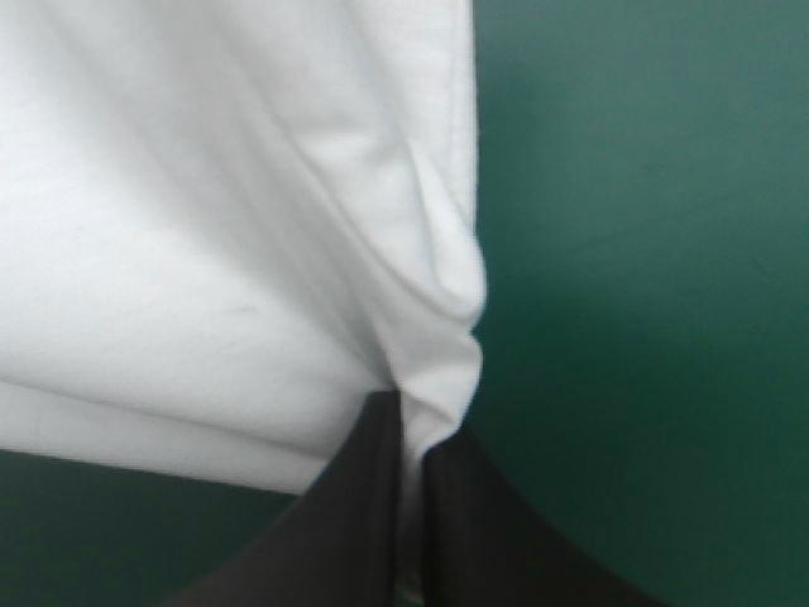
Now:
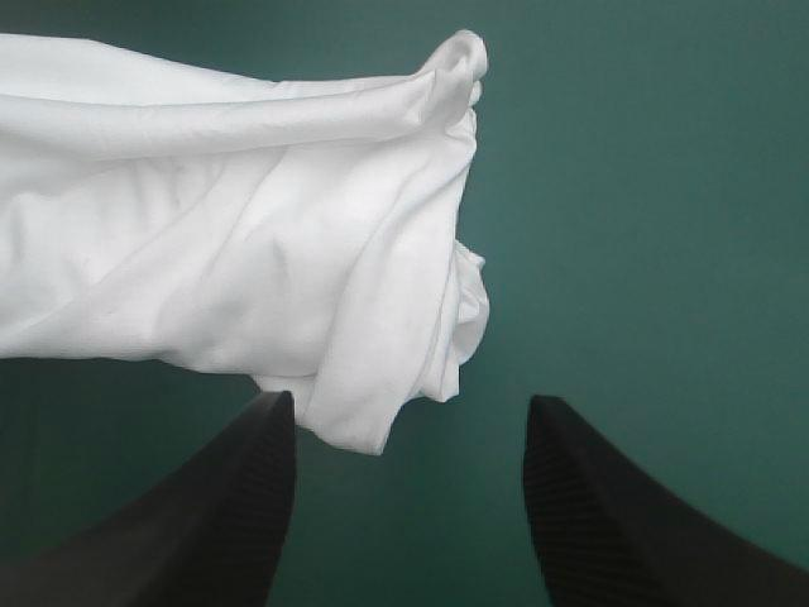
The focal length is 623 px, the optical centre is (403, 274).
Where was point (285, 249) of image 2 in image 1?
out of view
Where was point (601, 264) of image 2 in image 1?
out of view
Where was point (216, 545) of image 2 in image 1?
on the gripper
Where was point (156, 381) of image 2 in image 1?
out of view
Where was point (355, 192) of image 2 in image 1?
out of view
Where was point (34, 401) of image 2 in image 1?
out of view
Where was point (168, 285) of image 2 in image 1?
out of view
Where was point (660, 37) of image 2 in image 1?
out of view
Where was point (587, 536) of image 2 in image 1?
on the gripper
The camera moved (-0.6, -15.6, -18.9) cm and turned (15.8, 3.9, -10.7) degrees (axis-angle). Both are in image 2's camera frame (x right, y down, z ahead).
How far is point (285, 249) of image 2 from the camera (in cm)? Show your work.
Match in image 1: out of view, so can't triangulate
Depth by eye ≈ 24.8 cm
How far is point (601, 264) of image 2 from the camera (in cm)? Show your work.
Match in image 1: out of view, so can't triangulate
Depth by eye ≈ 30.7 cm
